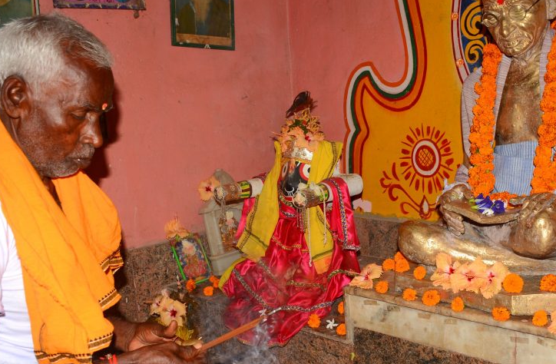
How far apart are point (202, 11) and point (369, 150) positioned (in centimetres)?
202

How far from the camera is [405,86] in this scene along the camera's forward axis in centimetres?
485

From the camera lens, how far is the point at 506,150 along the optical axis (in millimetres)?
3485

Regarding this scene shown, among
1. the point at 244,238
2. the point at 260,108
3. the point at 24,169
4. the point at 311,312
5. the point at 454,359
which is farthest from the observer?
the point at 260,108

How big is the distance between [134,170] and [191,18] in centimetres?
147

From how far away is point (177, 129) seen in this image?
493cm

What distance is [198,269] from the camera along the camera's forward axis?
16.2 feet

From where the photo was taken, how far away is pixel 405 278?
336 cm

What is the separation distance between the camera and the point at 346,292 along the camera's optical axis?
11.6 feet

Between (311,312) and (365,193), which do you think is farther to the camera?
(365,193)

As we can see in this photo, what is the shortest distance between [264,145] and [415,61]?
1.77 metres

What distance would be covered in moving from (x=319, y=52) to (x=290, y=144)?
1496 mm

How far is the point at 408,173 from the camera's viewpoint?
16.2ft

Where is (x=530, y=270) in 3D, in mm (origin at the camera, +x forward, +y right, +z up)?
(3087, 1461, -514)

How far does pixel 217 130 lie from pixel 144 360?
12.3 ft

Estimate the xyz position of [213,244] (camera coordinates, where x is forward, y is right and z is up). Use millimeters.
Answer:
(4883, -571, -561)

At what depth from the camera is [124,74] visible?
180 inches

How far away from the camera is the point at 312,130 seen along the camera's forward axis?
175 inches

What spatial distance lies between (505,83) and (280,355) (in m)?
2.44

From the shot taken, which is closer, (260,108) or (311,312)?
(311,312)

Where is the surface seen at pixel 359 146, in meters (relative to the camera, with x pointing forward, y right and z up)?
(5.30, 0.80, 0.35)

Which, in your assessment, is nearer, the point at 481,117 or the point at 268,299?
the point at 481,117

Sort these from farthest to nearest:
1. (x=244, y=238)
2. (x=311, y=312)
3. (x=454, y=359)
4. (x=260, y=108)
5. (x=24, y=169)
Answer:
(x=260, y=108) > (x=244, y=238) > (x=311, y=312) > (x=454, y=359) > (x=24, y=169)
